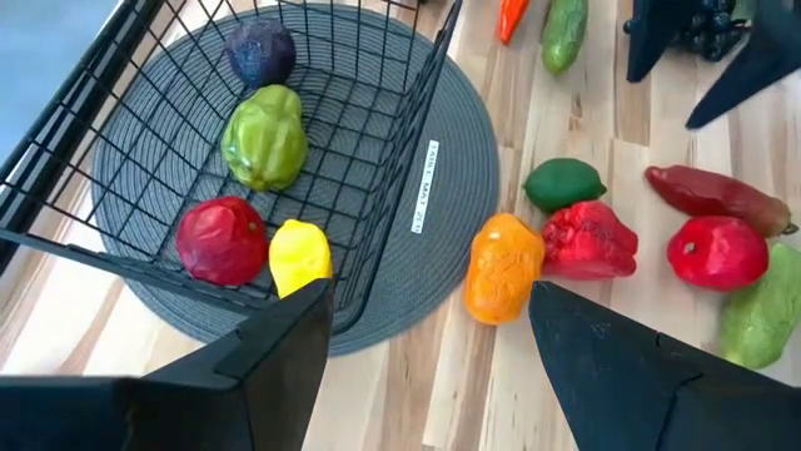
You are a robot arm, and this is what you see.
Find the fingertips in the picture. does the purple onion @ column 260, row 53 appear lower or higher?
The purple onion @ column 260, row 53 is higher in the picture.
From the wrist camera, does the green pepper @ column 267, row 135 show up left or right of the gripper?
Left, I think.
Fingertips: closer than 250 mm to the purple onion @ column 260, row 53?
Nope
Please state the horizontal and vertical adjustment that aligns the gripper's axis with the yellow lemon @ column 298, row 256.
You'd move 8.9 cm left and 6.6 cm down.
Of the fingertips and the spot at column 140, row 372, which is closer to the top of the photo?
The fingertips are closer to the top edge than the spot at column 140, row 372.
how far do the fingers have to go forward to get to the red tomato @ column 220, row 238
The red tomato @ column 220, row 238 is 17.1 cm ahead.
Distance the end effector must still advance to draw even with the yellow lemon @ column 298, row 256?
About 18.0 cm, forward only.
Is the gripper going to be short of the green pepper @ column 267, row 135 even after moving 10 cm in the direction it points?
Yep
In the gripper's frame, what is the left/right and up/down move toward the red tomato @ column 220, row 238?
Move 14.1 cm left and 4.9 cm down.
